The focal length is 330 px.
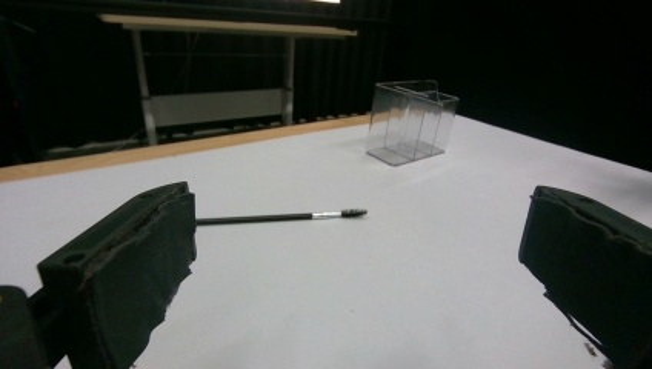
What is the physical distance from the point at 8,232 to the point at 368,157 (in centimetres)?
39.6

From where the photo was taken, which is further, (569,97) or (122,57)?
(122,57)

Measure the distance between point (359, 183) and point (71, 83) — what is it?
186.7cm

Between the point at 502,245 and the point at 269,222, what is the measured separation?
224 mm

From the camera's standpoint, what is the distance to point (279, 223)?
31.9cm

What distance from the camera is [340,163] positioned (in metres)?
0.461

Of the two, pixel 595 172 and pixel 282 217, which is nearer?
pixel 282 217

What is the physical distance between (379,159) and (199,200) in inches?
10.05

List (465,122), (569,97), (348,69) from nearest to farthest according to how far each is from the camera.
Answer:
(465,122)
(569,97)
(348,69)

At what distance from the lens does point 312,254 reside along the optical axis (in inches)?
11.15

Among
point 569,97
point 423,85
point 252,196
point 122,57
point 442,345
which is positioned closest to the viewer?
point 442,345

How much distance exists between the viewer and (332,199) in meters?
0.370

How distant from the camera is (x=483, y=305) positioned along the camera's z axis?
0.248m

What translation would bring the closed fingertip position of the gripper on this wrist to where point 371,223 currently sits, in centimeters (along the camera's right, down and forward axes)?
(3.5, 3.7, 22.1)

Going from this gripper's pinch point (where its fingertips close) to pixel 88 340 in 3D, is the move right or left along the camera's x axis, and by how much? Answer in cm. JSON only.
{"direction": "left", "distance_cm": 5.1}

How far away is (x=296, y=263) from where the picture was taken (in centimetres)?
27.1

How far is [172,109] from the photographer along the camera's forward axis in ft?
5.454

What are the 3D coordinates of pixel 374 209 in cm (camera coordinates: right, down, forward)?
(5.2, 2.7, 35.7)

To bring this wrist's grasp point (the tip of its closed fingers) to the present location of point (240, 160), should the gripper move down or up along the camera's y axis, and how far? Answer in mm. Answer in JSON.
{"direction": "up", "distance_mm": 34}

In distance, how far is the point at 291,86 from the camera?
1.945 meters

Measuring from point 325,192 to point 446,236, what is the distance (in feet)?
0.452

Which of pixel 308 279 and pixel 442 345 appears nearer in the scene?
pixel 442 345

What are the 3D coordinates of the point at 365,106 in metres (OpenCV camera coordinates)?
(0.371, -0.741, 3.168)

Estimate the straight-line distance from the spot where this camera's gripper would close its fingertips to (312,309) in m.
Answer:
0.148

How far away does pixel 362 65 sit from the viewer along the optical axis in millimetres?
2933

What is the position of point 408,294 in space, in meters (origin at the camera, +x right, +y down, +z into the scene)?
(0.062, 0.083, 0.252)

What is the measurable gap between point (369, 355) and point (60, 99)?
2.045 metres
